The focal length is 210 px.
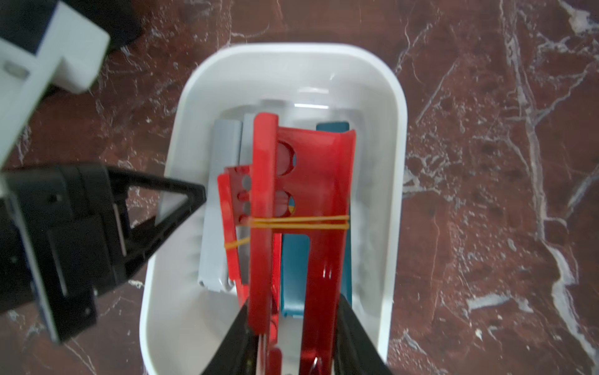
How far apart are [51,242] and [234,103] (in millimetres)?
160

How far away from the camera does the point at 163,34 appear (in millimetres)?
250

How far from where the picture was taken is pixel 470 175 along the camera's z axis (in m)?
0.191

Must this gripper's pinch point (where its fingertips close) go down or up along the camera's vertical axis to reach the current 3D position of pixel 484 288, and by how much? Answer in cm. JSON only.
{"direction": "down", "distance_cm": 3.2}

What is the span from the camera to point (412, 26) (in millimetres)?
211

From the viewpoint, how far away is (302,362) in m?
0.080

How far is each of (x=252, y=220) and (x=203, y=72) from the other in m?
0.143

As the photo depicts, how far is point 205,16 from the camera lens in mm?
244

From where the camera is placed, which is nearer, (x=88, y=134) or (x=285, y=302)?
(x=285, y=302)

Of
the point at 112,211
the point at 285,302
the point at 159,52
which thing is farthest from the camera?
the point at 159,52

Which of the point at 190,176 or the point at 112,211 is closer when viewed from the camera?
the point at 112,211

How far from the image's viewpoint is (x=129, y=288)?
0.737ft

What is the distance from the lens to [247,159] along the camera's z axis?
18.1cm

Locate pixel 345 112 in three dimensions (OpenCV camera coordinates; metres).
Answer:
(0.049, -0.066, 0.206)

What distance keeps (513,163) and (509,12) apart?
5.33 inches

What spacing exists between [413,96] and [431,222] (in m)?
0.113

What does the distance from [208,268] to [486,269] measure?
0.240 metres

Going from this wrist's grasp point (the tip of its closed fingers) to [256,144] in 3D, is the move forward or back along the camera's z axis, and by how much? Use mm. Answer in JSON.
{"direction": "back", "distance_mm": 24}

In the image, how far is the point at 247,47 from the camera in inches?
6.21

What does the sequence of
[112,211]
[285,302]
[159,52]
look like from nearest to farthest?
[112,211] < [285,302] < [159,52]

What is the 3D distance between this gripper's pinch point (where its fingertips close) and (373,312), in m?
0.081

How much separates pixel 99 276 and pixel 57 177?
0.042 metres

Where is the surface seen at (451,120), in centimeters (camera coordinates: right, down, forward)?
(14.7, -5.7, 19.8)

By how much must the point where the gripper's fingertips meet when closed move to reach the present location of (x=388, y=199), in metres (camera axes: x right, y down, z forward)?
(0.062, -0.042, 0.044)

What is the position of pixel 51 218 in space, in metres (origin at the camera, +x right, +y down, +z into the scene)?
(-0.091, 0.012, 0.078)

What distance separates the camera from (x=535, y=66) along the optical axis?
0.192 metres
